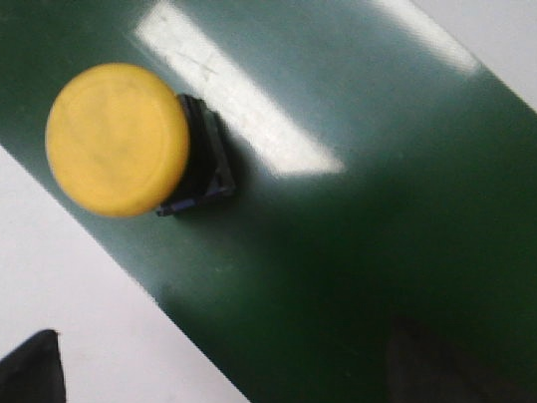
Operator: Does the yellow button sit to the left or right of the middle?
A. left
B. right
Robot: A.
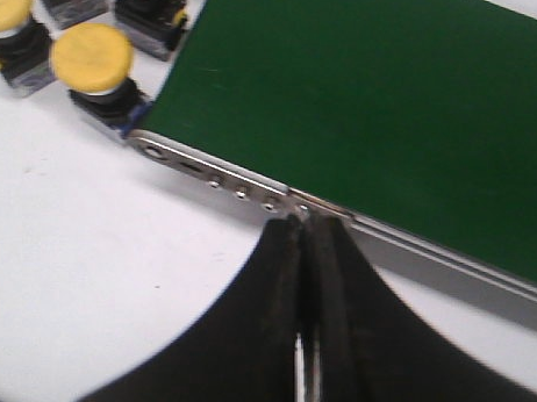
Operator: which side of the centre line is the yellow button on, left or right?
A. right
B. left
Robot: B.
